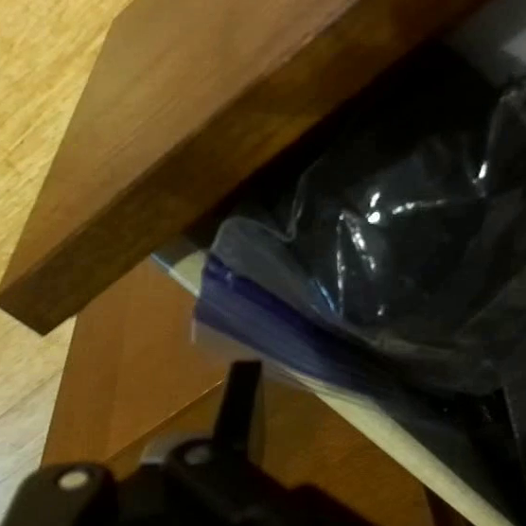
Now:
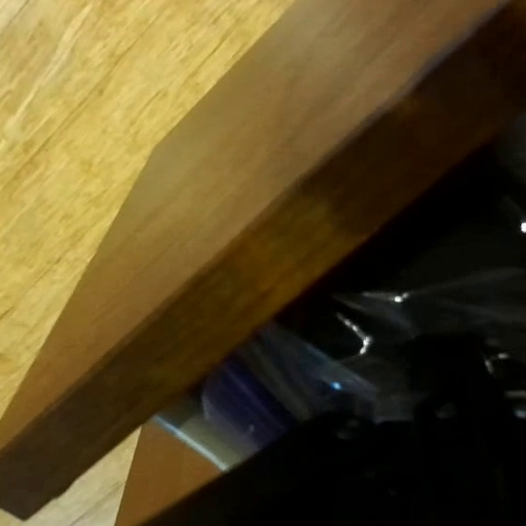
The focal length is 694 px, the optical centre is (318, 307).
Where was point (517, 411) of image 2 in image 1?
on the gripper
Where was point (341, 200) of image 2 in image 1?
[341, 55]
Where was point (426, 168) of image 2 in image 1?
[411, 32]
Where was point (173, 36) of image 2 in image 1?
out of view
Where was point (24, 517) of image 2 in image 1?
[43, 332]
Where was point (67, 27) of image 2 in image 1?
out of view
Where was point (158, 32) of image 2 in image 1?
out of view
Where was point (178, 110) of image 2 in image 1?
out of view
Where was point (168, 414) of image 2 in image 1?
[166, 252]
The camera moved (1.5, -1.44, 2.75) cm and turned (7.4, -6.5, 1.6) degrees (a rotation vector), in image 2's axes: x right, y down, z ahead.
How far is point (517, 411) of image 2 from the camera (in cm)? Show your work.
Match in image 1: it moves with the camera, so can't triangulate
Depth ≈ 12.9 cm
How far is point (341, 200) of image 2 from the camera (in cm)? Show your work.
Match in image 1: (341, 55)
Lens distortion: small
With the camera's turn undone = (341, 55) rotated by (-7.4, 6.5, -1.6) degrees = (413, 149)
Shift in x = 413 − 341 = 72 px
Pixels from centre = 413 − 318 = 95 px
Depth = (focal length × move right − pixels from centre × move ahead) / shift = (694 × 1.5 − 95 × 2.75) / 72 = (1041 − 261.25) / 72 = 779.75 / 72 = 10.8 cm
